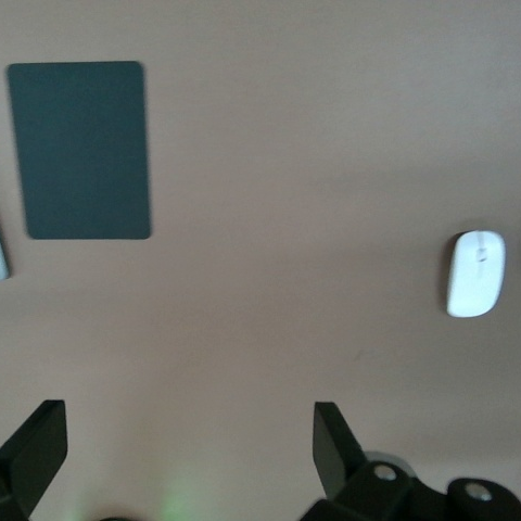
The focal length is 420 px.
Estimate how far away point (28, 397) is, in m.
0.606
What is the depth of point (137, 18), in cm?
46.8
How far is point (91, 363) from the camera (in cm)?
58.8
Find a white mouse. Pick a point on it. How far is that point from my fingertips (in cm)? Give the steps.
Where the fingertips would meet: at (189, 424), depth ≈ 16.4 cm
White mouse: at (477, 276), depth ≈ 51.6 cm
Ahead = object depth - fingertip depth = 51.6 - 16.4 = 35.2 cm
Right of the fingertips ≈ 33.3 cm
Down from the fingertips ≈ -4.9 cm
Distance = sqrt(ahead^2 + right^2 + down^2) = sqrt(35.2^2 + 33.3^2 + (-4.9)^2) = 48.7 cm
